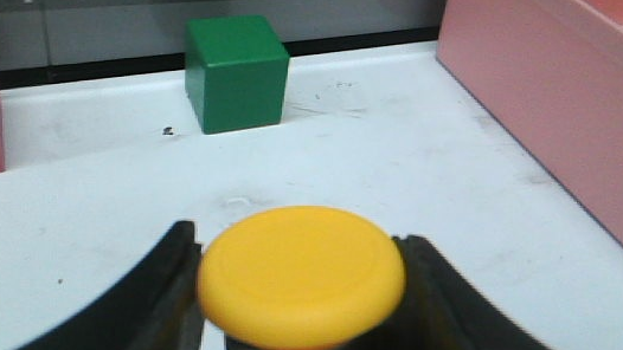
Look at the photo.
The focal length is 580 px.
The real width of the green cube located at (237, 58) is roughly 6.1 cm.
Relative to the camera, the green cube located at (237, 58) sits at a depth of 31.8 cm.
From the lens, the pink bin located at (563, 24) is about 31.3 cm away.
